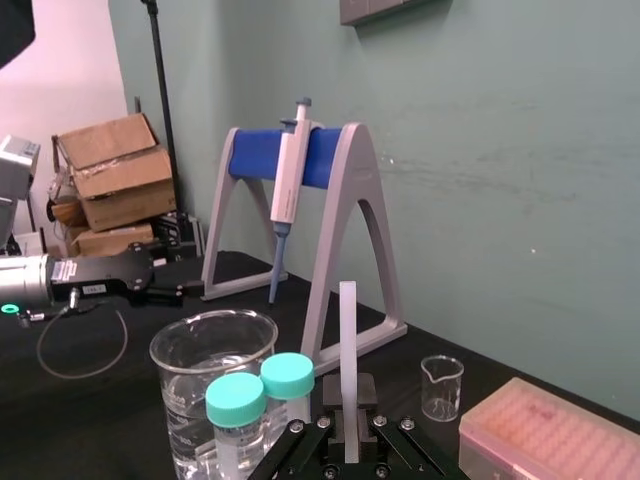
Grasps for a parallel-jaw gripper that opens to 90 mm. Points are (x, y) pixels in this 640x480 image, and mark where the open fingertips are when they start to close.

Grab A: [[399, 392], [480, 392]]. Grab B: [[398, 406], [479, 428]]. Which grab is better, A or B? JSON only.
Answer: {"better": "A", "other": "slips"}

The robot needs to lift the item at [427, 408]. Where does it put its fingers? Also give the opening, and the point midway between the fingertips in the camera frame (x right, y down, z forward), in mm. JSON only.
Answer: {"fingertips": [[408, 387], [472, 398]], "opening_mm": 59, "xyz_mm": [112, 142, 379]}

